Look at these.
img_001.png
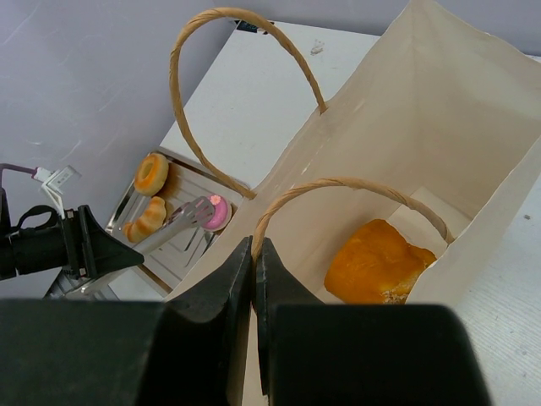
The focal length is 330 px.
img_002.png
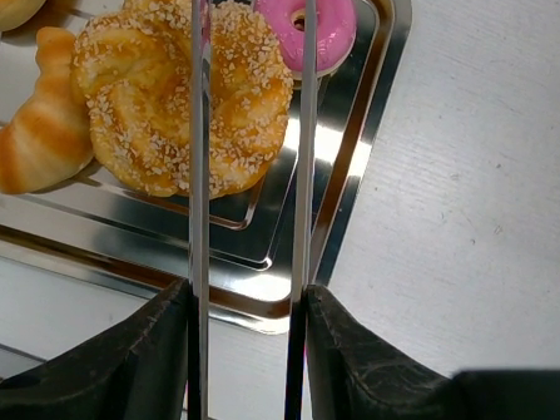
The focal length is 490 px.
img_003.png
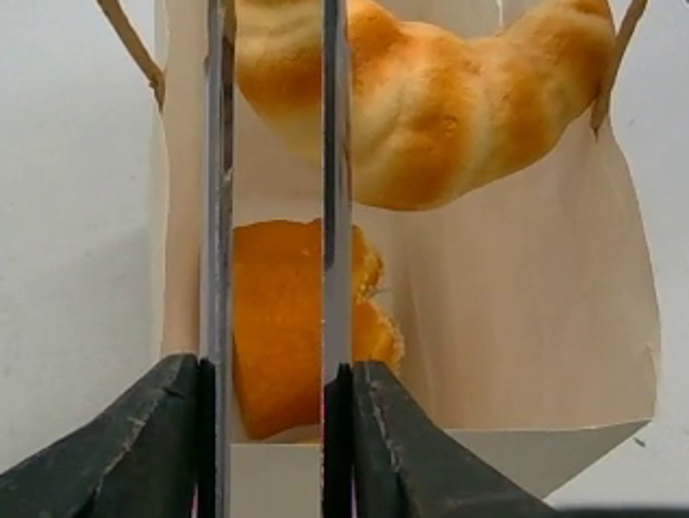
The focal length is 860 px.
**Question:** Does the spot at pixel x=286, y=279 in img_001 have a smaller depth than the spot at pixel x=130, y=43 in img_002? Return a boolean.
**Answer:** True

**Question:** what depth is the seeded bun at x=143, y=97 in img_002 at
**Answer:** 27.1 cm.

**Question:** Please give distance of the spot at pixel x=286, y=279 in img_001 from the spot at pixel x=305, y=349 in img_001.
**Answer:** 6.3 cm.

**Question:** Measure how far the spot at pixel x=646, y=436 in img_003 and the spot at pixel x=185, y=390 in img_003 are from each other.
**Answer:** 46.2 cm.

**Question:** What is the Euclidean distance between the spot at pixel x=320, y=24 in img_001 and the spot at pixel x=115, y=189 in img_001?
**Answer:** 60.1 cm.

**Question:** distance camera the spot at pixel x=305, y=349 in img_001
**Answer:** 3.2 cm.

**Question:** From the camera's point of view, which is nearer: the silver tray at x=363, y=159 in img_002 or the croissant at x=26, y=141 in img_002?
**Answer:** The croissant.

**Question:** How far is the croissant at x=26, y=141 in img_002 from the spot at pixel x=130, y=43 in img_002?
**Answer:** 9.6 cm.

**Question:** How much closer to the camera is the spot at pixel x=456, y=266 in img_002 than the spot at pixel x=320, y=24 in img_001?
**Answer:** 31.9 cm.

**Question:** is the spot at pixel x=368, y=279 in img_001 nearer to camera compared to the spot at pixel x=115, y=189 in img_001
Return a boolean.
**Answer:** True

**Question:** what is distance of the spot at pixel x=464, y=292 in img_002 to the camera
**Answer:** 35.7 cm.

